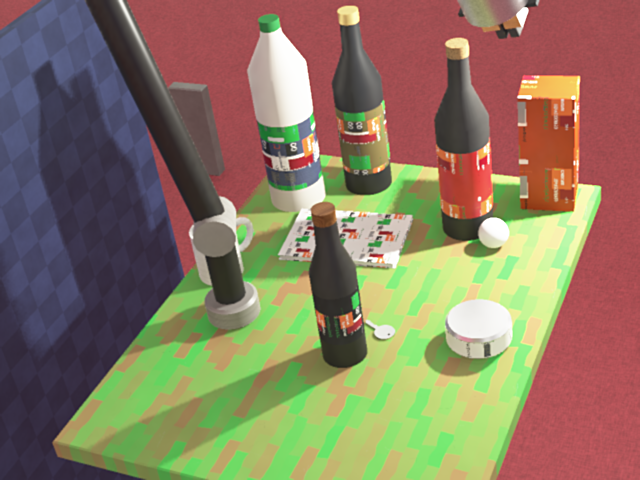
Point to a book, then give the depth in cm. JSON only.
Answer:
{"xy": [357, 236], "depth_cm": 162.4}

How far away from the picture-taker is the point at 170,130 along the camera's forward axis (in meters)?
1.329

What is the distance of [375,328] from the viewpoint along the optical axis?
1.458 m

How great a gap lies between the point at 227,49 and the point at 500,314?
9.711 feet

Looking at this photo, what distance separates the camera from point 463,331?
1381 mm

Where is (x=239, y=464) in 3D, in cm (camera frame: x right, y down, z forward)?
(-9.6, 26.8, 129.3)

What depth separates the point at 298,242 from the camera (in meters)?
1.631

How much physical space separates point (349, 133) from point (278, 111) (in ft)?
0.406

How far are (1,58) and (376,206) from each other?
0.608 metres

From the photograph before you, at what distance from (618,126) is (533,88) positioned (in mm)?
1921

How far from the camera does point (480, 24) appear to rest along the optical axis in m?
1.258

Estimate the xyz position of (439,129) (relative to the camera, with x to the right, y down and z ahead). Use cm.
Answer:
(16.6, -15.4, 150.6)

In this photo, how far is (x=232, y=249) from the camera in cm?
144.8

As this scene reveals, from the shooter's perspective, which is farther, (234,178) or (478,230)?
(234,178)

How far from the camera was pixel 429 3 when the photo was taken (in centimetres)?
428.0

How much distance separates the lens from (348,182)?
5.685 feet

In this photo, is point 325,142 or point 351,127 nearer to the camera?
point 351,127

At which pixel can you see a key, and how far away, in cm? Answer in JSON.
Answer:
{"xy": [382, 331], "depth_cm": 145.0}

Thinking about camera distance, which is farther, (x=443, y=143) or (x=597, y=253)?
(x=597, y=253)
